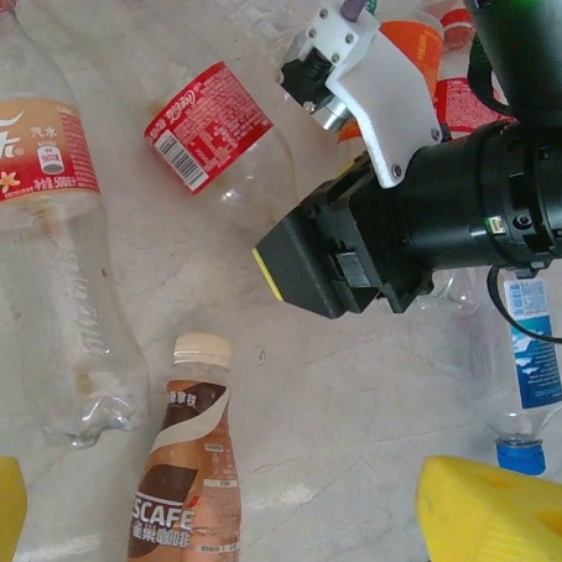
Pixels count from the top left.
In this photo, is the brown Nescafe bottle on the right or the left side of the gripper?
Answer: left
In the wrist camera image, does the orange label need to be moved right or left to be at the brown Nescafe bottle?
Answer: right
